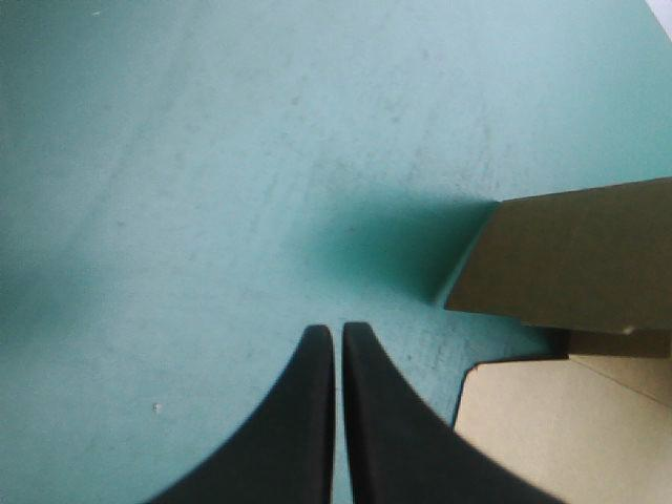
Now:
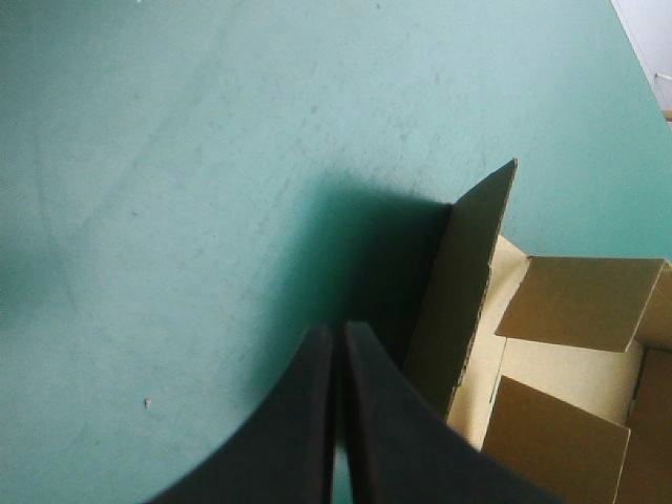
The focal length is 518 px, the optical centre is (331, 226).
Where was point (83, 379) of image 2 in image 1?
[88, 388]
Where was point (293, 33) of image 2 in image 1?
[264, 27]
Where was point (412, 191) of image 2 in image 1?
[411, 174]
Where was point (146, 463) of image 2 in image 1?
[161, 466]
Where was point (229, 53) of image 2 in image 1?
[199, 55]
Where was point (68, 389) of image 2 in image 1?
[74, 398]
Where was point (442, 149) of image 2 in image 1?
[439, 126]
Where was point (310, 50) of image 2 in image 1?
[284, 43]
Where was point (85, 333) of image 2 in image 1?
[85, 343]
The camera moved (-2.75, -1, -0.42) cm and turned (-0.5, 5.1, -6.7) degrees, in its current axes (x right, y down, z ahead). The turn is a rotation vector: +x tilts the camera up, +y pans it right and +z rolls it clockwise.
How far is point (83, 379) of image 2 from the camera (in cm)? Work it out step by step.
Match in image 1: (88, 388)
Lens distortion: small
Corrected for the turn = (88, 388) rotated by (0.5, -5.1, 6.7) degrees = (12, 357)
Disparity in x = 12 - 83 = -71 px
Pixels from centre = 12 - 331 = -319 px
Depth = (focal length * move right - pixels from centre * move ahead) / disparity = (518 * (-2.75) - (-319) * (-0.42)) / (-71) = (-1424.5 - 133.98) / (-71) = -1558.48 / (-71) = 22.0 cm
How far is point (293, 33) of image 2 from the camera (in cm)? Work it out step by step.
Match in image 1: (264, 27)
Lens distortion: small
Corrected for the turn = (264, 27) rotated by (0.5, -5.1, 6.7) degrees = (241, 10)
Disparity in x = 241 - 293 = -52 px
Pixels from centre = 241 - 331 = -90 px
Depth = (focal length * move right - pixels from centre * move ahead) / disparity = (518 * (-2.75) - (-90) * (-0.42)) / (-52) = (-1424.5 - 37.8) / (-52) = -1462.3 / (-52) = 28.1 cm
